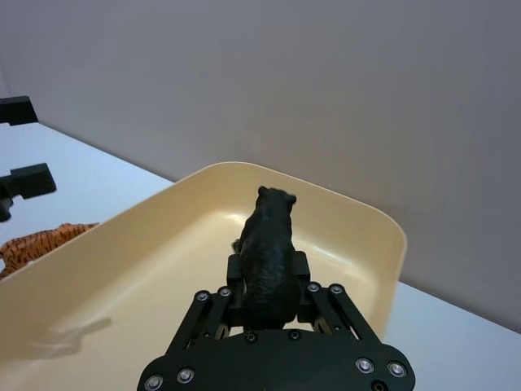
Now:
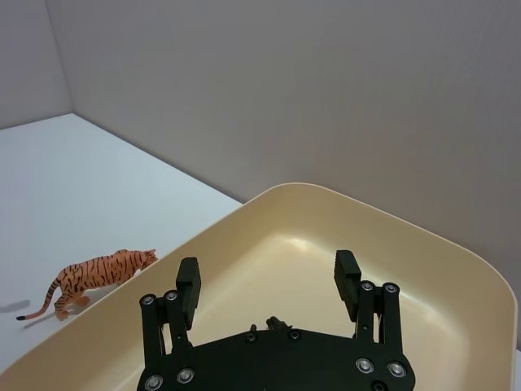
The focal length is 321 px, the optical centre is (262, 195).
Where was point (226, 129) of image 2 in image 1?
[168, 118]
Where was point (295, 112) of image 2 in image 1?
[228, 97]
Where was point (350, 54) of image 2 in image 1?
[269, 45]
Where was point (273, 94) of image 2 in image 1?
[208, 82]
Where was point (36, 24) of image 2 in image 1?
out of view
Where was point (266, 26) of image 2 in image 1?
[198, 21]
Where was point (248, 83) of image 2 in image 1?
[185, 73]
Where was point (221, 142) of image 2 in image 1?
[164, 131]
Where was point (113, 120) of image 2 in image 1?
[58, 116]
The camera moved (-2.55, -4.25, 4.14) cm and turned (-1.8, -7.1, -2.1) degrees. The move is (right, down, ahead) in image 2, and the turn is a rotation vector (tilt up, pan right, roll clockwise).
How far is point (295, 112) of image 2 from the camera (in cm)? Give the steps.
Match in image 1: (228, 97)
Lens distortion: small
With the camera's turn undone = (228, 97) rotated by (1.8, 7.1, 2.1) degrees = (272, 86)
Shift in y = 86 - 112 = -26 px
Pixels from centre = 86 - 195 = -109 px
Depth = (focal length * move down - pixels from centre * move ahead) / shift = (321 * (-4.25) - (-109) * 4.14) / (-26) = (-1364.25 - (-451.26)) / (-26) = -912.99 / (-26) = 35.1 cm
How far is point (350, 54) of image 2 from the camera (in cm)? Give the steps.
Match in image 1: (269, 45)
Lens distortion: small
With the camera's turn undone = (269, 45) rotated by (1.8, 7.1, 2.1) degrees = (315, 32)
Shift in x = 315 - 350 = -35 px
Pixels from centre = 315 - 262 = 53 px
Depth = (focal length * move right - pixels from centre * move ahead) / shift = (321 * (-2.55) - 53 * 4.14) / (-35) = (-818.55 - 219.42) / (-35) = -1037.97 / (-35) = 29.7 cm
